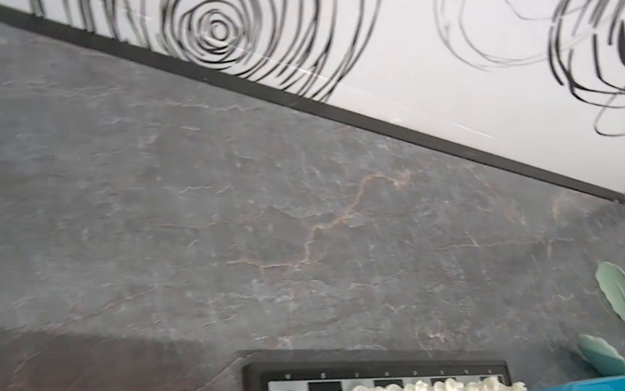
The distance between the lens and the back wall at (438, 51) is 52.8cm.
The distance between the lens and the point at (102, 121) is 36.9cm.
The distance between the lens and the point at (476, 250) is 52.8cm.
